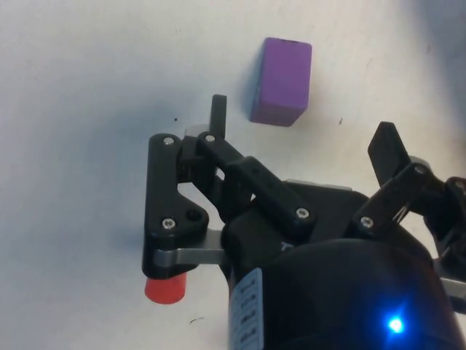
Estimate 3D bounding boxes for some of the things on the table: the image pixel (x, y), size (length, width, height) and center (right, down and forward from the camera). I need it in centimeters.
1. purple block: [282, 95]; [5.3, 3.0, 3.0]; [2.9, -5.2, 27.3] cm

